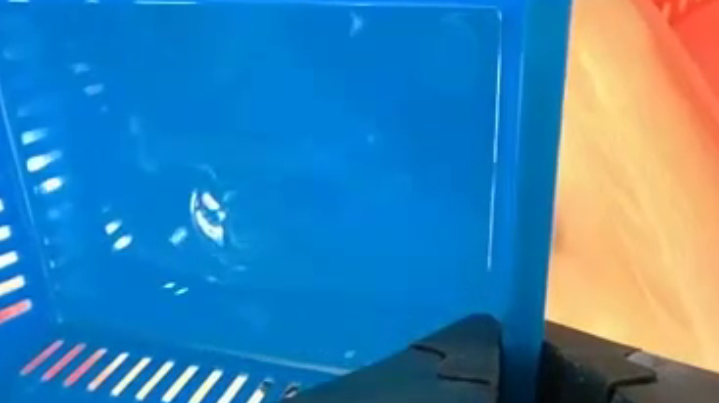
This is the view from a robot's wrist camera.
Based on this photo, what's the distance between point (47, 396) and point (189, 81) in cm?
Answer: 8.5
which is deeper point (694, 151) or point (51, 12)
Answer: point (694, 151)
What's the depth of point (47, 396) in this frame in cm?
Answer: 16.4
If I'm looking through this camera, how far away is point (467, 341) in cm?
Answer: 7.6
In terms of depth, which comes first from the camera: point (418, 278) or point (47, 196)?
Answer: point (418, 278)
What is the distance between point (418, 278) and point (467, 341), measured point to point in cm?
Answer: 7.8
